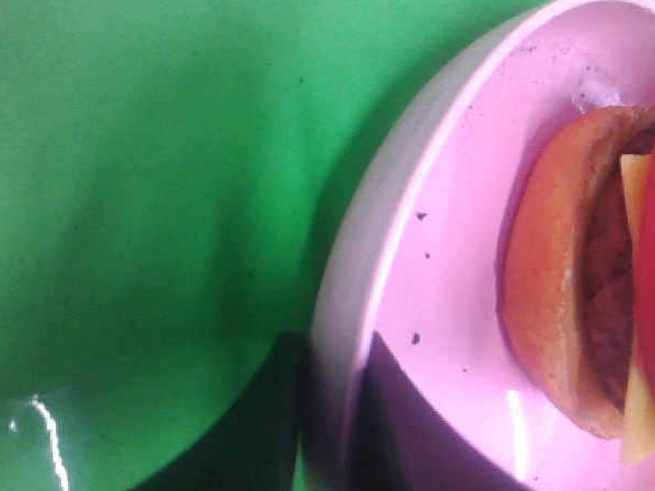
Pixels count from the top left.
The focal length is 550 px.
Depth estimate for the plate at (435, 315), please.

around 14.7 cm

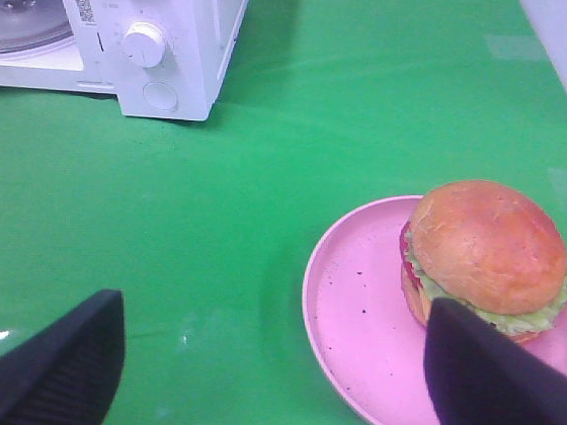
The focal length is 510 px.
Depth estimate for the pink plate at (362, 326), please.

around 40.6 cm

